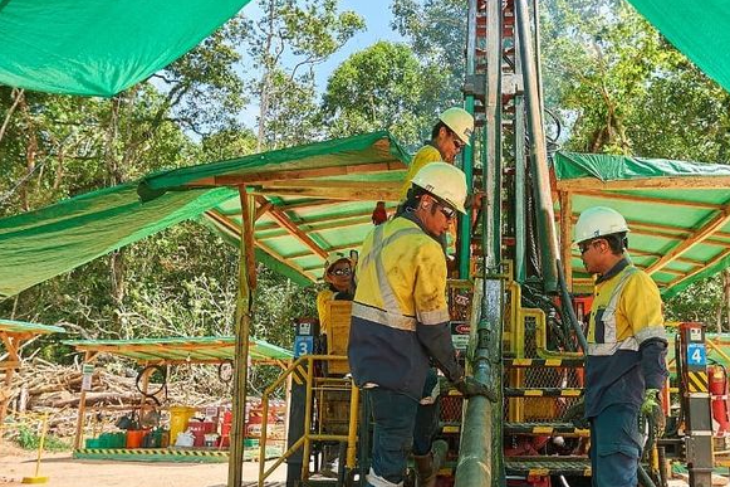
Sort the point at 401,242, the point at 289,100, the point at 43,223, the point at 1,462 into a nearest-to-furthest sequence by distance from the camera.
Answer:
the point at 401,242 → the point at 43,223 → the point at 1,462 → the point at 289,100

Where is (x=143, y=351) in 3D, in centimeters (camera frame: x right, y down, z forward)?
(-508, 256, 1807)

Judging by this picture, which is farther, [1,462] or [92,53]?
[1,462]

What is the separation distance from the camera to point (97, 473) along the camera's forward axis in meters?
16.2

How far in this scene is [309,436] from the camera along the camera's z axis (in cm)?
580

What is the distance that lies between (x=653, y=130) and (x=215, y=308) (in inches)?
677

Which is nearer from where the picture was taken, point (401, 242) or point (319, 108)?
point (401, 242)

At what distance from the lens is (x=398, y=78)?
114ft

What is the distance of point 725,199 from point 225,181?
5786 mm

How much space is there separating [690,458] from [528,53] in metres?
5.08

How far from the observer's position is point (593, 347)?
418cm

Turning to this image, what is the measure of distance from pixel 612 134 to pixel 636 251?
10.7m

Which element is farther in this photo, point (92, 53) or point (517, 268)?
point (517, 268)

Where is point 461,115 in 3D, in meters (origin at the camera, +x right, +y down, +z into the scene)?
(0.82, -1.06, 5.94)

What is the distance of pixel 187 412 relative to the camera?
20224 mm

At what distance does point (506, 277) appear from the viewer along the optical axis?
18.7ft

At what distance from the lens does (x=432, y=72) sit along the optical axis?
38206mm

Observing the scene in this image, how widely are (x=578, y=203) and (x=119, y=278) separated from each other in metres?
21.4

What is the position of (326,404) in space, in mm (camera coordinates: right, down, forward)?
(-301, 1389, 6359)

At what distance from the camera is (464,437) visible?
2856 millimetres

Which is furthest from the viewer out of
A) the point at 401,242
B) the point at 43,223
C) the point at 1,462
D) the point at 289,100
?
the point at 289,100

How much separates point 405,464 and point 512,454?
176cm

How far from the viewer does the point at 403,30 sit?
4281 centimetres
